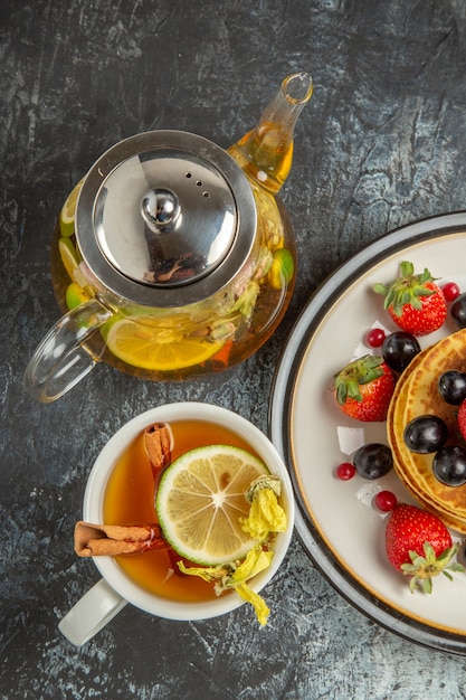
- At what distance from the camera does the teapot metal lid near (164, 218) appear?
- 52.7cm
- At what distance from the camera does the lemon slice in teapot near (158, 347) appear?
- 60.7cm
- At what distance from the camera does the cinnamon stick near (116, 539) appear?
- 57.7cm
- At what distance from the camera does the lemon slice in tea near (208, 503) appear?
- 58.1cm
- At what distance from the camera does the surface at (298, 308) appear?
- 66.0cm
